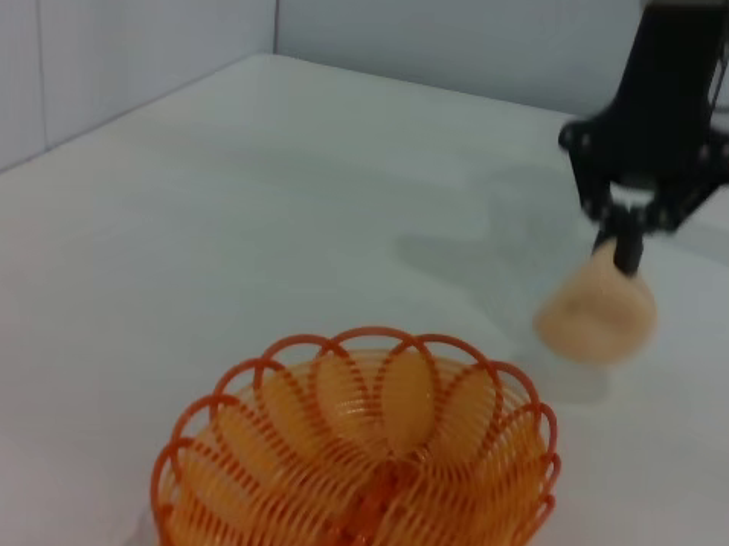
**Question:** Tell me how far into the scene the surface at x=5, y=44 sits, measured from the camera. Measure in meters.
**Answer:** Depth: 0.60 m.

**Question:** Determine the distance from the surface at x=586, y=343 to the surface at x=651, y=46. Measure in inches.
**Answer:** Approximately 6 in.

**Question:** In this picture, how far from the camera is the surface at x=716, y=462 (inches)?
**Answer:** Somewhere near 17 in.

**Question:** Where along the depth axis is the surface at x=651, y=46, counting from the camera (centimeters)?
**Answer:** Depth: 48 cm.

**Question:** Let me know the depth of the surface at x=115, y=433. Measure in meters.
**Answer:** It's about 0.41 m away.

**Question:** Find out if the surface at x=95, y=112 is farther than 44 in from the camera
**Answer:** no

